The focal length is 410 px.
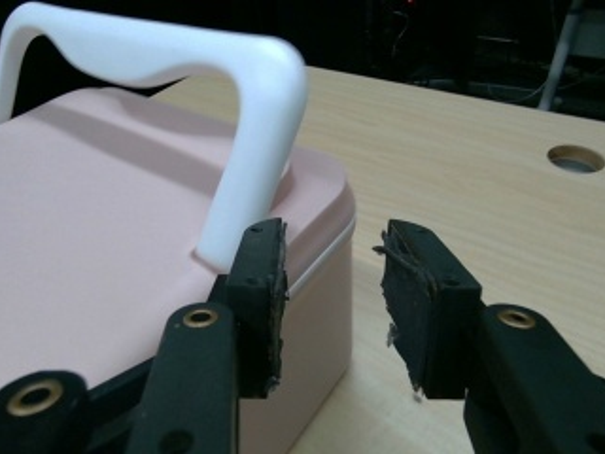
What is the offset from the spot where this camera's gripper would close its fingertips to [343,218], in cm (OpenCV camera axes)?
(0.9, -1.0, 6.5)

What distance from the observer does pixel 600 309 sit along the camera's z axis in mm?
278

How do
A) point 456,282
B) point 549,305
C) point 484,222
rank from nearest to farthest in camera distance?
point 456,282, point 549,305, point 484,222

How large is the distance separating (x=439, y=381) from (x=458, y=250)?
27.1 centimetres

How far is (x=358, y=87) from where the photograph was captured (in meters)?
0.561

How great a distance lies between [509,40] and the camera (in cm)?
187.6

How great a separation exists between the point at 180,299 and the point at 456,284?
0.280 feet

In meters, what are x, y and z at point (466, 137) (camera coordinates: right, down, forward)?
(0.178, -0.098, 0.448)

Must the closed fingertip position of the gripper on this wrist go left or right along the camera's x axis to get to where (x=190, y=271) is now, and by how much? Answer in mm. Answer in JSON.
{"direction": "left", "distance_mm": 47}

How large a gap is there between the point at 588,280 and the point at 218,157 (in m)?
0.276

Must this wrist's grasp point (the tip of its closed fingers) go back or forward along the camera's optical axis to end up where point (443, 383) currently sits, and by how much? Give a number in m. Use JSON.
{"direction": "back", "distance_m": 0.035}

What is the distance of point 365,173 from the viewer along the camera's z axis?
1.365ft

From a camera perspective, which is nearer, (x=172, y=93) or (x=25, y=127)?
(x=25, y=127)

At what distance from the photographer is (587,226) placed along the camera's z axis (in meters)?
0.335

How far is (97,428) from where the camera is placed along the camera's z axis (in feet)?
0.201

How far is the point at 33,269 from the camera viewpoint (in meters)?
0.153

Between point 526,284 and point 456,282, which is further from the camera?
point 526,284

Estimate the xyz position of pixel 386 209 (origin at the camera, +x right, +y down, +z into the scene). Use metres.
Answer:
(0.076, -0.016, 0.374)

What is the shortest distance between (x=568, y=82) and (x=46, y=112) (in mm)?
1878

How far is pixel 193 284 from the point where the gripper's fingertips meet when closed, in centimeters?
5.0

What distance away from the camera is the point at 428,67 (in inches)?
75.94

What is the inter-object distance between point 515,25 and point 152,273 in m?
2.148

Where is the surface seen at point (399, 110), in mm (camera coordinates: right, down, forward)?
(119, -143, 504)

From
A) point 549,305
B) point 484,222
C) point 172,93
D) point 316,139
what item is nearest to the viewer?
point 549,305

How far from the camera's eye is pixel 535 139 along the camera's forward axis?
43.3 centimetres

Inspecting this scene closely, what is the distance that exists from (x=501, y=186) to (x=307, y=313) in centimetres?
28.0

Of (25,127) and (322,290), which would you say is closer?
(322,290)
